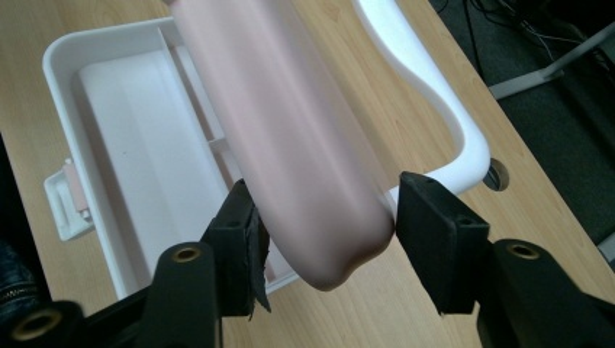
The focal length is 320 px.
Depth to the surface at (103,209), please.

195 mm

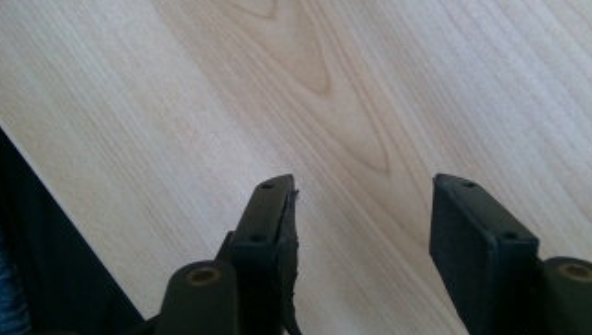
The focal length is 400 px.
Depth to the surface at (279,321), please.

75 mm

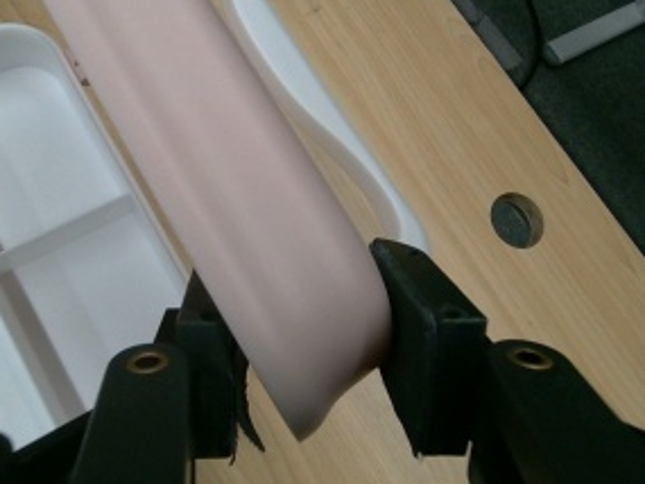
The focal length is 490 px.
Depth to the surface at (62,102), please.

248 mm

